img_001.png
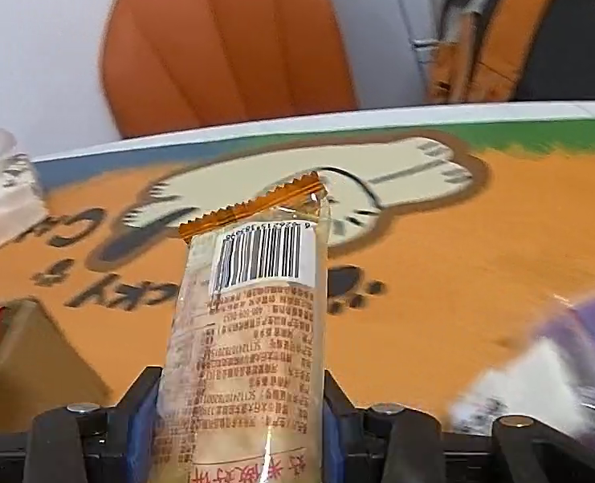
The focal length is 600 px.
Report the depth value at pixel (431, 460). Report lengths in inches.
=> 3.2 inches.
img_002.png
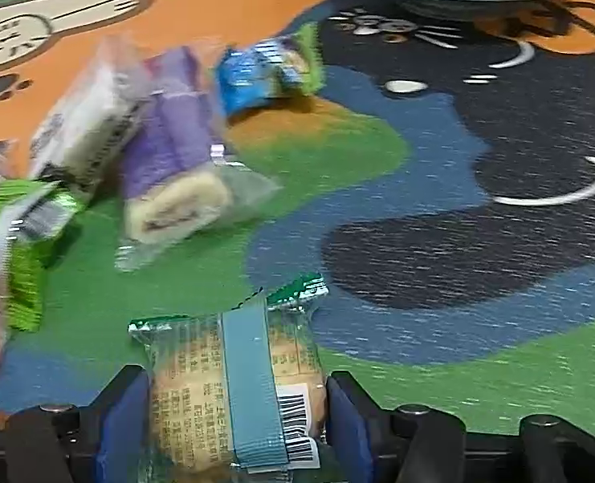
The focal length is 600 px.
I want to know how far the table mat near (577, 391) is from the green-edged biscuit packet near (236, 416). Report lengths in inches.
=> 4.0 inches.
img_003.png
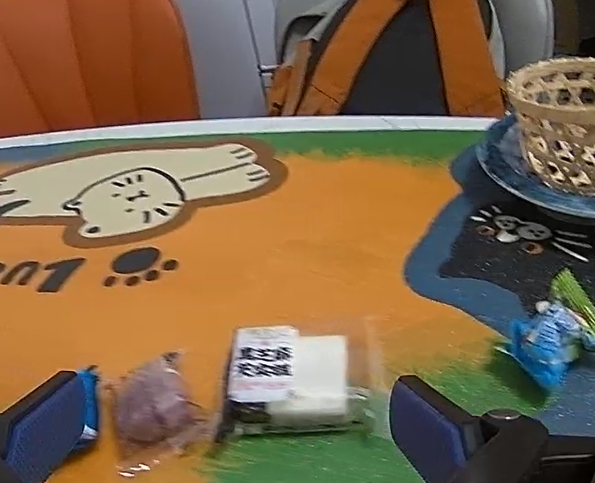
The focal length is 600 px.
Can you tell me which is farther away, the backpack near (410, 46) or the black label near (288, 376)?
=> The backpack.
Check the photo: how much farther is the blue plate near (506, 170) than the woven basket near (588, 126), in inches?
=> 2.3 inches.
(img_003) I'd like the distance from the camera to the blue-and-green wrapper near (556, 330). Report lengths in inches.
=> 10.3 inches.
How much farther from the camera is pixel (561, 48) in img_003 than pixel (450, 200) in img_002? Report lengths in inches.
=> 86.0 inches.
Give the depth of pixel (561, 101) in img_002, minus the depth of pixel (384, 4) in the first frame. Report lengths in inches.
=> -31.9 inches.
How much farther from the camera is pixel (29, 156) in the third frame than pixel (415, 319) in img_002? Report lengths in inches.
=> 17.3 inches.
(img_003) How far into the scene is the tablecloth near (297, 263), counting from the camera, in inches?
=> 15.0 inches.
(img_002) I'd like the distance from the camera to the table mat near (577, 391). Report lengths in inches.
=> 6.3 inches.
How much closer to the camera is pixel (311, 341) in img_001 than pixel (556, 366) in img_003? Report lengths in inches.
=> 5.3 inches.
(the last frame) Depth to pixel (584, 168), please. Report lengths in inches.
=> 13.3 inches.
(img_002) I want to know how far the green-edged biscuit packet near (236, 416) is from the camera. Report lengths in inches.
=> 4.9 inches.
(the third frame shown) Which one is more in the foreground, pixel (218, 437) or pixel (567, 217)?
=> Pixel (218, 437).
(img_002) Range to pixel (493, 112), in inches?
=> 10.5 inches.
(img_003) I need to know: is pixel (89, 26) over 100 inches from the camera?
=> No.
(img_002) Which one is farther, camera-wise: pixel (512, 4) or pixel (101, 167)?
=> Pixel (512, 4).
